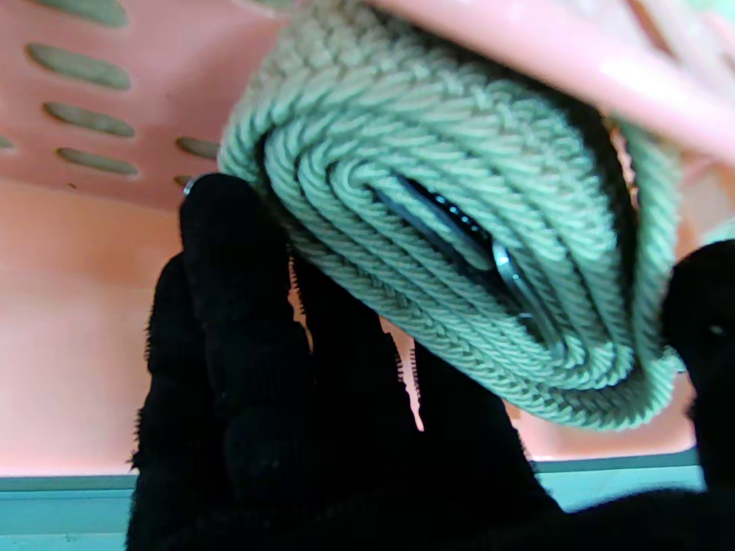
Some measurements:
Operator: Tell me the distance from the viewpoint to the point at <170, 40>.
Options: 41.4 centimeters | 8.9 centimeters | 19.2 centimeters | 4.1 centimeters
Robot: 8.9 centimeters
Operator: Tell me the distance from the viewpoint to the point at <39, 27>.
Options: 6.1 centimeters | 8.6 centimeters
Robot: 8.6 centimeters
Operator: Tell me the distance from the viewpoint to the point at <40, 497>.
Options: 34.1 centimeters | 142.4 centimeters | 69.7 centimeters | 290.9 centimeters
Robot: 34.1 centimeters
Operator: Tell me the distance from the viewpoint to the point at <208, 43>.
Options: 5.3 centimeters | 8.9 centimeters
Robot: 8.9 centimeters
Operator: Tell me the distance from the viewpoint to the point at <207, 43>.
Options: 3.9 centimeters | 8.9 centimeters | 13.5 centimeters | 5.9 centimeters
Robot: 8.9 centimeters
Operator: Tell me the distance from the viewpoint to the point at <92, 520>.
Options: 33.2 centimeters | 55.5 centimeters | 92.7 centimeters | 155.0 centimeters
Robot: 33.2 centimeters
